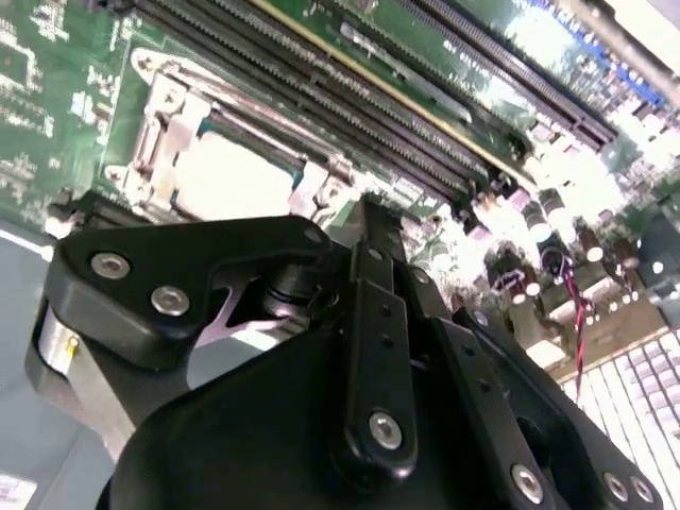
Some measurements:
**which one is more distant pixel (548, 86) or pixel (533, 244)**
pixel (533, 244)

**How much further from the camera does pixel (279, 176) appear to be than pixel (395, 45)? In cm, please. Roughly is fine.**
3 cm

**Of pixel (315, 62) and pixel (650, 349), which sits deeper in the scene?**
pixel (650, 349)

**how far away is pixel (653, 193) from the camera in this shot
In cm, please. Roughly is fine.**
16 cm

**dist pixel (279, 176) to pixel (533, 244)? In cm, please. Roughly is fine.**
11 cm

